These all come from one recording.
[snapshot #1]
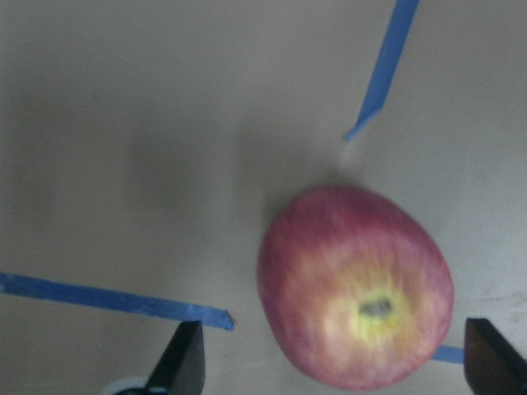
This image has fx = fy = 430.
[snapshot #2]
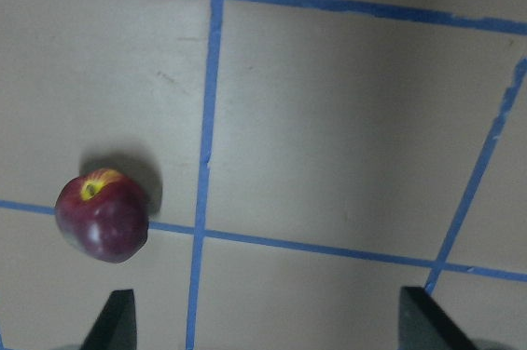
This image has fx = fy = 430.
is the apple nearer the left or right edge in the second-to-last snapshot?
Right.

